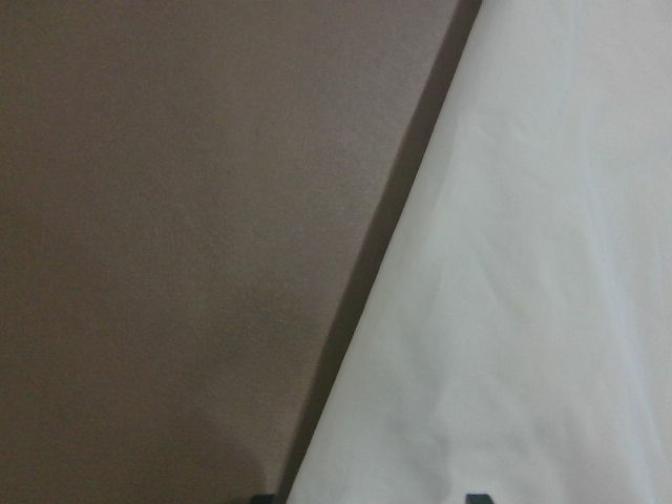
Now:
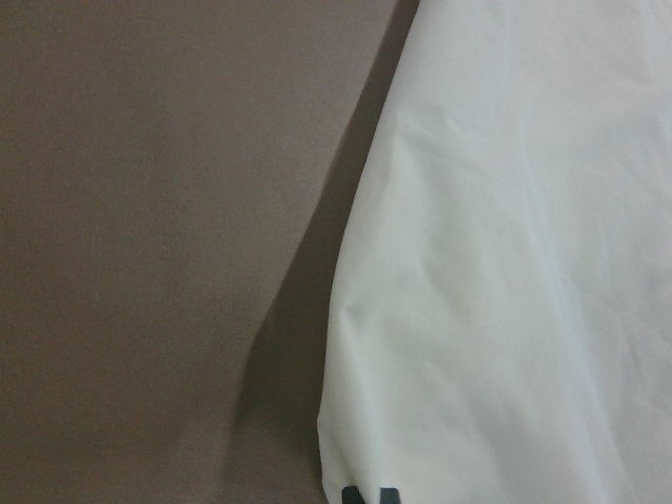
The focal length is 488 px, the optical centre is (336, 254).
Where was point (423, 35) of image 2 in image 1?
[486, 33]
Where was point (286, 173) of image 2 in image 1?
[345, 170]
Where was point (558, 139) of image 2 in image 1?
[616, 147]
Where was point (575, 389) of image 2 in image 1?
[625, 407]
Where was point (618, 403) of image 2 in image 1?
[666, 424]
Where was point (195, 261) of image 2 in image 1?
[253, 256]
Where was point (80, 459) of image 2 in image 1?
[132, 453]
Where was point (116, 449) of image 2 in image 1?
[167, 445]
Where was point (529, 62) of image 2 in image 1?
[590, 66]
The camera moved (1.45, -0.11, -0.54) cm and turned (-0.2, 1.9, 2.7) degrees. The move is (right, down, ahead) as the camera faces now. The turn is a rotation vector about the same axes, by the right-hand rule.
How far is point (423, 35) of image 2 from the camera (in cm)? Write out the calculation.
In image 1: (486, 33)
Lens distortion: small
Corrected for the turn = (486, 33) rotated by (0.2, -1.9, -2.7) degrees = (458, 27)
Parallax in x = 458 - 423 = 35 px
Pixels from centre = 458 - 336 = 122 px
Depth = (focal length × move right - pixels from centre × move ahead) / parallax = (488 × 1.45 - 122 × (-0.54)) / 35 = (707.6 - (-65.88)) / 35 = 773.48 / 35 = 22.1 cm
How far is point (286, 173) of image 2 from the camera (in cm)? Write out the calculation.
In image 1: (345, 170)
Lens distortion: small
Corrected for the turn = (345, 170) rotated by (0.2, -1.9, -2.7) degrees = (325, 168)
Parallax in x = 325 - 286 = 39 px
Pixels from centre = 325 - 336 = -11 px
Depth = (focal length × move right - pixels from centre × move ahead) / parallax = (488 × 1.45 - (-11) × (-0.54)) / 39 = (707.6 - 5.94) / 39 = 701.66 / 39 = 18.0 cm
